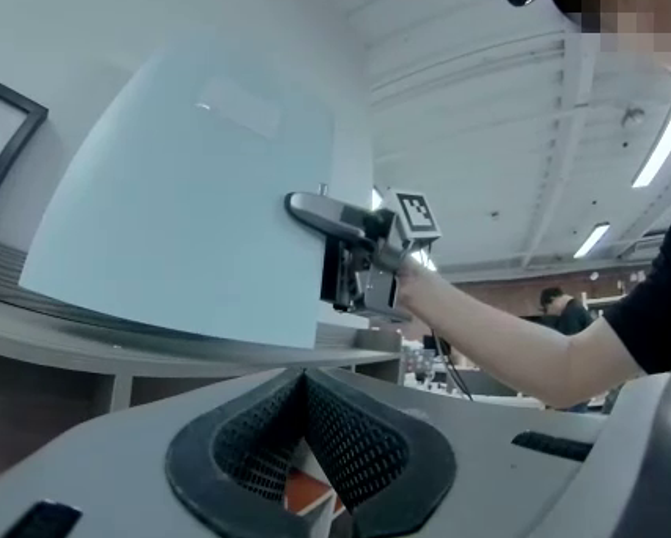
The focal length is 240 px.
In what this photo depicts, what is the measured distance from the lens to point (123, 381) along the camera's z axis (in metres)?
0.10

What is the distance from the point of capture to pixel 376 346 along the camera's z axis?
1.992 ft

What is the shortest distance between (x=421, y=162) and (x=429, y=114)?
1.919 feet

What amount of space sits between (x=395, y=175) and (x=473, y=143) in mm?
818

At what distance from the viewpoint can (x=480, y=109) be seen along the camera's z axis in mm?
1488

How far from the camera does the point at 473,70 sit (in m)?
1.19

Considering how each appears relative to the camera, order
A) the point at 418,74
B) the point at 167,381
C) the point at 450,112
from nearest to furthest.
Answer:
1. the point at 167,381
2. the point at 418,74
3. the point at 450,112

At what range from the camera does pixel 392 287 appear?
261mm

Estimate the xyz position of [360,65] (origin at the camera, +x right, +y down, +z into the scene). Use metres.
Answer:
(0.162, -0.998, 0.955)

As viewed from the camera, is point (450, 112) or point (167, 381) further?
point (450, 112)

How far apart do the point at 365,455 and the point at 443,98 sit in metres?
2.04

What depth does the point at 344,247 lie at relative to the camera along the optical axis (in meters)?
0.27

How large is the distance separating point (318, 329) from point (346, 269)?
272 millimetres

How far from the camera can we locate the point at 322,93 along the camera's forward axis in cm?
60.7

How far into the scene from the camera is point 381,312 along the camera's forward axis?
252mm

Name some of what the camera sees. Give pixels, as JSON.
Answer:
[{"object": "board", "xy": [181, 228]}]

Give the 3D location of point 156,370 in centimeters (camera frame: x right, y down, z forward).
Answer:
(-11.4, 6.9, 12.3)

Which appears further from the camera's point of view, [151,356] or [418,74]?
[418,74]
